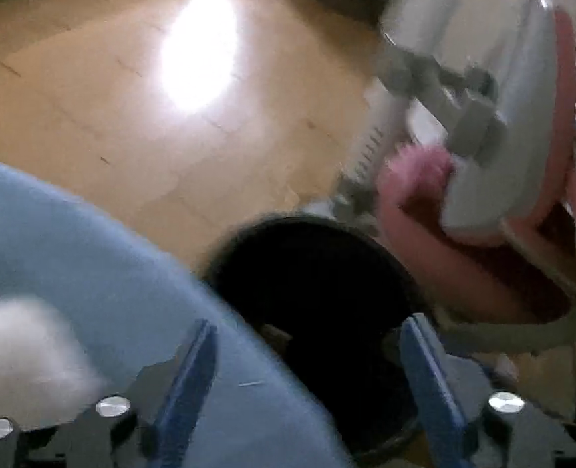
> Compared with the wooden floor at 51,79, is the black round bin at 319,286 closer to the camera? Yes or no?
yes
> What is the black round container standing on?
It is standing on the wooden floor.
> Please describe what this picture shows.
A blurry view from above shows a gripper over the edge of a light blue surface, pointing down toward an open dark container, with a pink and white item to the right.
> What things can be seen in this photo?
A black round bin, a light blue surface, a wooden floor, a pink and white object with a pale frame, and the gripper's dark fingers.
